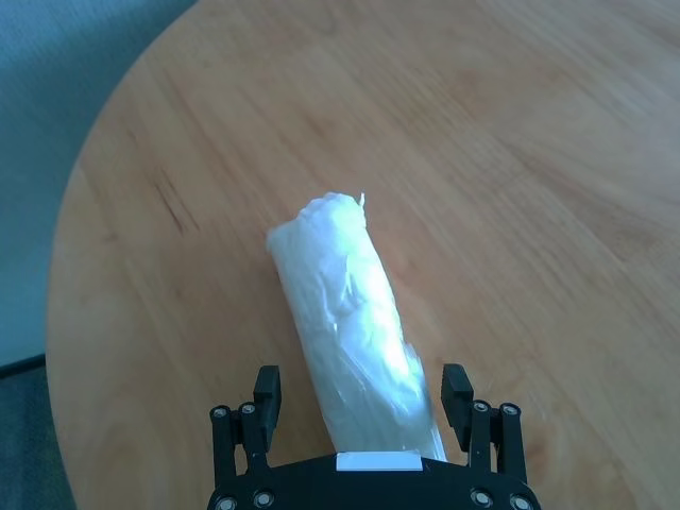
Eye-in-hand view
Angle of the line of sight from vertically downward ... 26°
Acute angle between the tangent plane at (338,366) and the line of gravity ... 63°
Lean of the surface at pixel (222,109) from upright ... 90°
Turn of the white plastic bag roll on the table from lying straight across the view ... 74°
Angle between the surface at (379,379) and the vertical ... 74°
